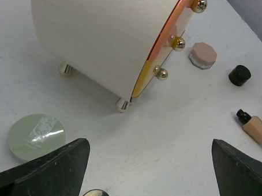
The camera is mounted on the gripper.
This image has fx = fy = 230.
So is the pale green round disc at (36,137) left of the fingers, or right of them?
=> Hmm, left.
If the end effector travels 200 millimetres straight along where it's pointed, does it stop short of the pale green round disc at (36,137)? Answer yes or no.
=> No
